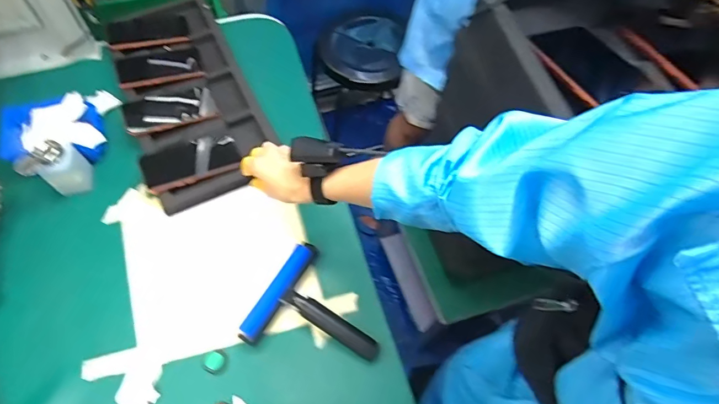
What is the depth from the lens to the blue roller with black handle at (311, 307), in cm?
60.7
